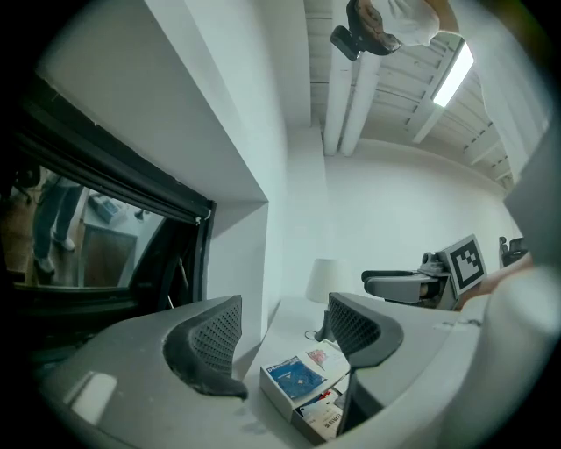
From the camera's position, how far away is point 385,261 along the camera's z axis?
107.5cm

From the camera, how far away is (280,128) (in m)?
0.920

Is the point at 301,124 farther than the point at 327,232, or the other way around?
the point at 301,124

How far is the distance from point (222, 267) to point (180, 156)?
461mm

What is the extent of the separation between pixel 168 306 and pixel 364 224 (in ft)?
5.325

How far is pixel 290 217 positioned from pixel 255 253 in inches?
27.43

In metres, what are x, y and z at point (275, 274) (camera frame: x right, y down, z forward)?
(-0.036, 0.297, 0.759)

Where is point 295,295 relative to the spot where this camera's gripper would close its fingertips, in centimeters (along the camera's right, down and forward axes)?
(11.0, 53.5, 92.3)

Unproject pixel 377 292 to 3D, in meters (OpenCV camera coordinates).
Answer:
(0.135, 0.095, 0.151)

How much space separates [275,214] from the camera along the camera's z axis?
0.739 meters

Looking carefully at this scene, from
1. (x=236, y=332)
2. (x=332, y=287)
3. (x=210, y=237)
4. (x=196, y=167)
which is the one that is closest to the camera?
(x=236, y=332)

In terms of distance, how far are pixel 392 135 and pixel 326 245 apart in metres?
1.834

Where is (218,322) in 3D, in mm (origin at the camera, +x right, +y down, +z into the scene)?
(-43, 66, 73)

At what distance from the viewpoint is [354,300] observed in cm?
8.5

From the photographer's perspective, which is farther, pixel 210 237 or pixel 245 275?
pixel 210 237

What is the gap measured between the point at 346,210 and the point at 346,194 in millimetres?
190

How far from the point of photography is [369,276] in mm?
214

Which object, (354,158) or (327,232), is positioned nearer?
(327,232)

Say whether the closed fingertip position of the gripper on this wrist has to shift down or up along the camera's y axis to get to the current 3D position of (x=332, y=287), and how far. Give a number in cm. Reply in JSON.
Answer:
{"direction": "down", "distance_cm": 17.9}

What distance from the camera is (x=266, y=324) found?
0.525 meters

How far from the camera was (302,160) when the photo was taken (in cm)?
129.0

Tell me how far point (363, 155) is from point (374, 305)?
6.104 ft

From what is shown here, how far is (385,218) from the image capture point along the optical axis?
1174 mm

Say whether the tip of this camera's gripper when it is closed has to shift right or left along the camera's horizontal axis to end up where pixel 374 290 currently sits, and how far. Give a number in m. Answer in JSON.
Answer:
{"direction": "right", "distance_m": 0.124}

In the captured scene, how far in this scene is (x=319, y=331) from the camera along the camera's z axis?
48.5 centimetres

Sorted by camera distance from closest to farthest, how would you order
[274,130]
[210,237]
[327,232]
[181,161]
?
[181,161] → [210,237] → [274,130] → [327,232]

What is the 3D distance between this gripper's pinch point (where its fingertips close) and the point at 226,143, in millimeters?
306
